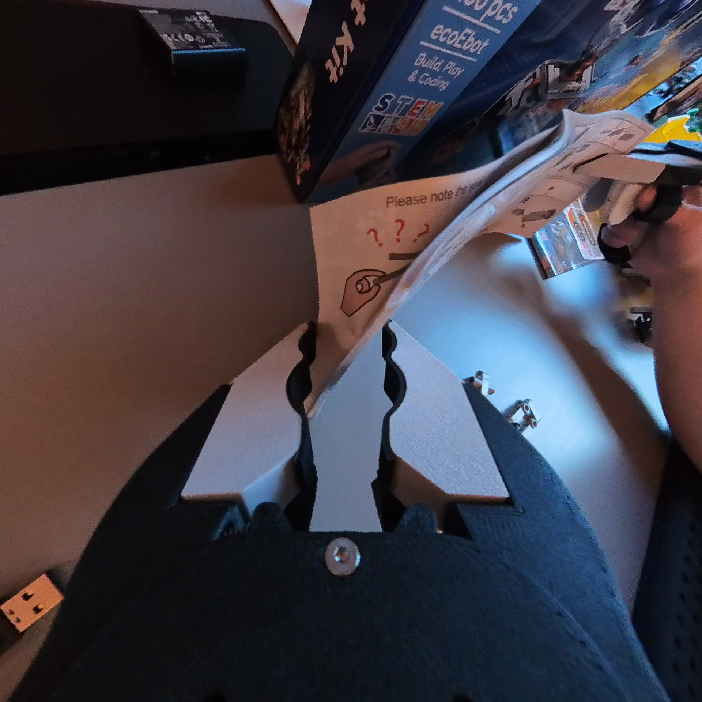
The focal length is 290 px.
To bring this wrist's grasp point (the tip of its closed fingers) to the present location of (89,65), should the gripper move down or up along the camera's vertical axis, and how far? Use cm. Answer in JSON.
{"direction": "up", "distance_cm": 15.0}

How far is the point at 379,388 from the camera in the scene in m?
0.207

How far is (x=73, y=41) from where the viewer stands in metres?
0.169

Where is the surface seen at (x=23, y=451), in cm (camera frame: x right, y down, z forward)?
(-13.3, 4.1, 12.0)

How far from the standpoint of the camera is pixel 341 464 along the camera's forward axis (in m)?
0.180

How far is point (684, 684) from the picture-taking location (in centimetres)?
24.5

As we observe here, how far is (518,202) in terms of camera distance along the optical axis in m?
0.295

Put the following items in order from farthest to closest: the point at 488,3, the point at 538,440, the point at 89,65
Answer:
the point at 538,440 > the point at 89,65 > the point at 488,3

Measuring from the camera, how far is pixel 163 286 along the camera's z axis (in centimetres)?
15.9

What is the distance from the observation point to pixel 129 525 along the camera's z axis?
0.192 feet

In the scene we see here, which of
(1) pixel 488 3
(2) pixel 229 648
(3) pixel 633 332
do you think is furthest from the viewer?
(3) pixel 633 332

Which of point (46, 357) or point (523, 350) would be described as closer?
point (46, 357)

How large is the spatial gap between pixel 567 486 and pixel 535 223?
0.275 m

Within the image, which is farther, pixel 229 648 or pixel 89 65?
pixel 89 65

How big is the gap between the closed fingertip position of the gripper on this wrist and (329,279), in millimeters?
37

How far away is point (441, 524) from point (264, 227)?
0.639 ft

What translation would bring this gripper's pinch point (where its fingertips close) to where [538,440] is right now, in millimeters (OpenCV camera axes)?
(174, 97, 120)

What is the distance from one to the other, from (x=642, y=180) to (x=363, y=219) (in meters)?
0.317

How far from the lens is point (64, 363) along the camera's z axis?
0.435 ft

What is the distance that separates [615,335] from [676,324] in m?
0.068

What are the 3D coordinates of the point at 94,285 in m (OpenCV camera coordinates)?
(-0.126, -0.032, 0.145)

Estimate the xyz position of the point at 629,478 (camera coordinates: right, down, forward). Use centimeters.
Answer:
(31.1, 14.2, 32.9)

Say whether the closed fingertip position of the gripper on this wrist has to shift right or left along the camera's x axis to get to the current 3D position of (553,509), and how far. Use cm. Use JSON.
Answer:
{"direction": "right", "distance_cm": 4.2}

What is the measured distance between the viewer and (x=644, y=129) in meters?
0.252

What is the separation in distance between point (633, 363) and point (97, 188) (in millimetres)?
594

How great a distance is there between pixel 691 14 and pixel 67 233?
0.399 m

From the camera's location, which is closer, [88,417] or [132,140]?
[88,417]
